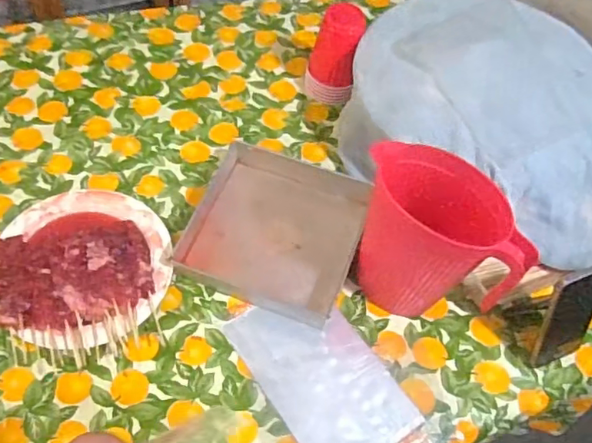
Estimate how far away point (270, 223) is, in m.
0.800
